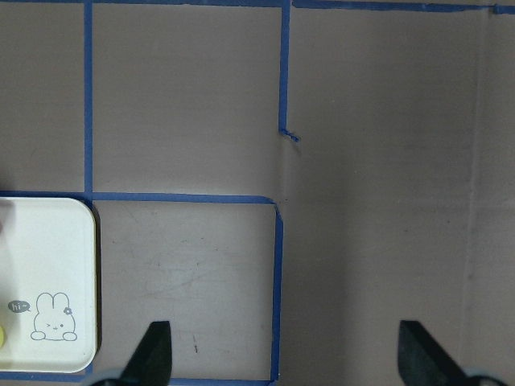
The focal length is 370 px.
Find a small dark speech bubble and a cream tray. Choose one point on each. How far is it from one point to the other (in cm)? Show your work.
Small dark speech bubble: at (18, 305), depth ~ 47.6 cm
Cream tray: at (57, 240), depth ~ 47.0 cm
Gap in the image plane ~ 9.9 cm
Depth gap = 47.6 - 47.0 = 0.6 cm
Total distance = sqrt(gap in the image plane**2 + depth gap**2) = sqrt(9.9**2 + 0.6**2) = 9.9 cm
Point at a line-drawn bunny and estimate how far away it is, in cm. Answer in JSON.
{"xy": [54, 316], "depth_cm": 47.7}
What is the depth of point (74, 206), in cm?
46.5
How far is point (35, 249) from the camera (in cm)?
47.1
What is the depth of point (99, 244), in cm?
47.2
